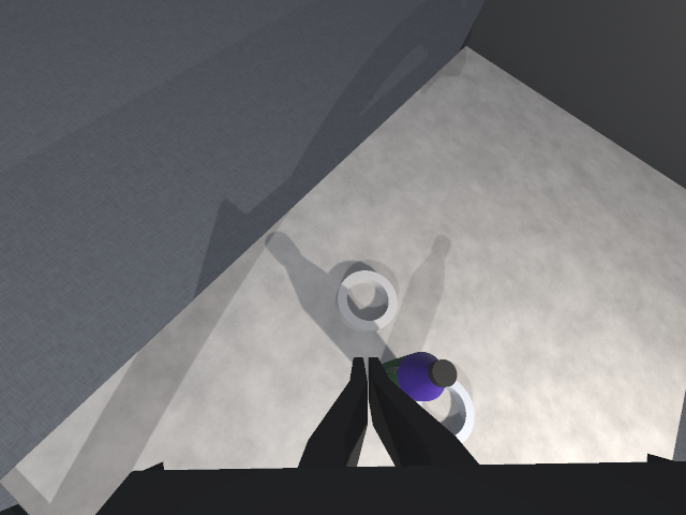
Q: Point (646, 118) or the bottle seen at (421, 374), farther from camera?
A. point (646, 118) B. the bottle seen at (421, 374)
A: A
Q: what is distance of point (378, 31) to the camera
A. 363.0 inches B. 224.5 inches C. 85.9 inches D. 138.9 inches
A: C
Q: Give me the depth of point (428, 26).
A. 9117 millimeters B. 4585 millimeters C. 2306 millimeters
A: C
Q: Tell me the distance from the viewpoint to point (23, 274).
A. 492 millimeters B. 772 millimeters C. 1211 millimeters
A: C
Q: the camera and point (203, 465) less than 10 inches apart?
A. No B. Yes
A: A
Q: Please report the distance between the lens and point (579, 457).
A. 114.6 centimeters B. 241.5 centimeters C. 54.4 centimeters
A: C
